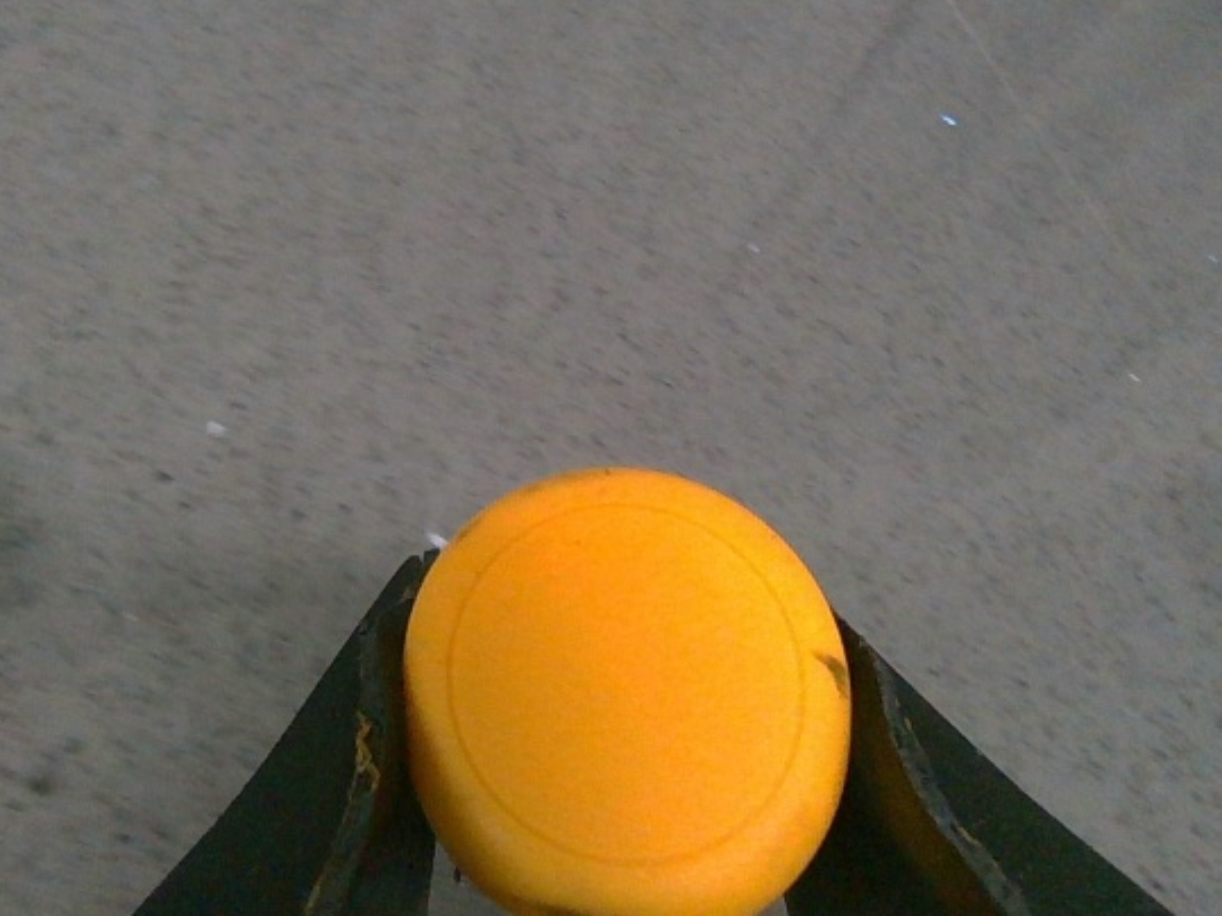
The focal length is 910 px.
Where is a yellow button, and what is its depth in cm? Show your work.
Location: (629, 676)
Endpoints: (409, 692), (846, 692)
Size in pixels = 846 - 409 = 437 px
True size ~ 3.6 cm
Distance from the camera = focal length * true size / size in pixels = 910 * 3.6 / 437 = 7.5 cm
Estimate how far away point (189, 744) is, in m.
0.170
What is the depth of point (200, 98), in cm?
27.6
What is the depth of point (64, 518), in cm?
18.9
